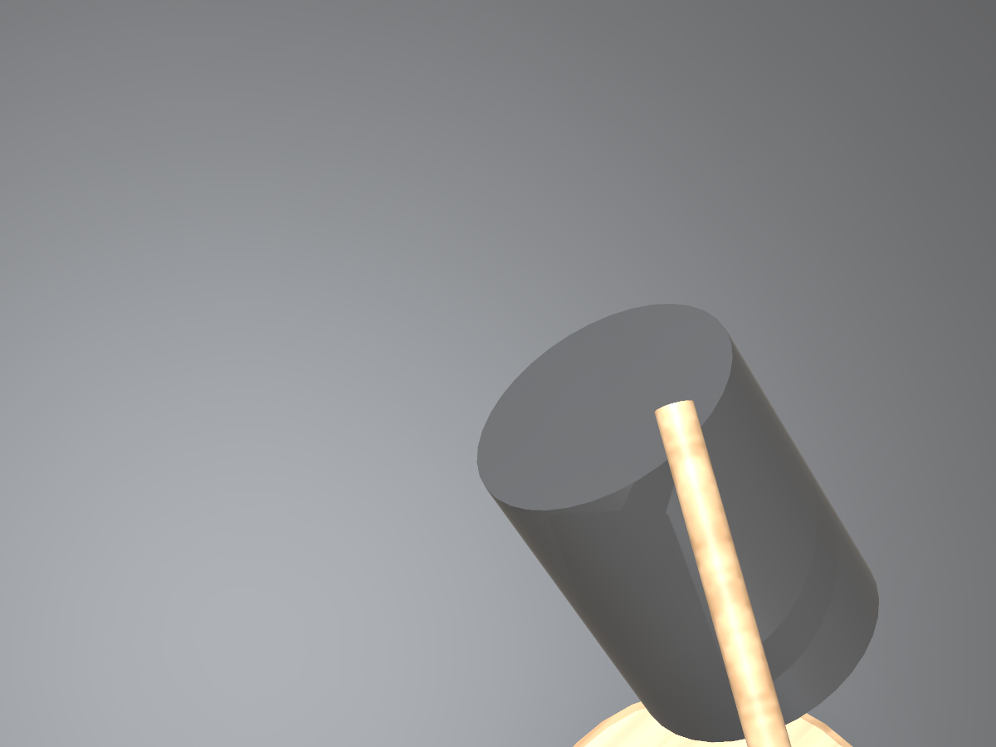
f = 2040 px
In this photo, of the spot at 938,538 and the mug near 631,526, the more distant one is the spot at 938,538.
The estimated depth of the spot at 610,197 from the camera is 78 cm.
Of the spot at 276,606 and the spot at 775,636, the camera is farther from the spot at 276,606.
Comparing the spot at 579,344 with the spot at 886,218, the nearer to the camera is the spot at 579,344.
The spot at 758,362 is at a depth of 75 cm.
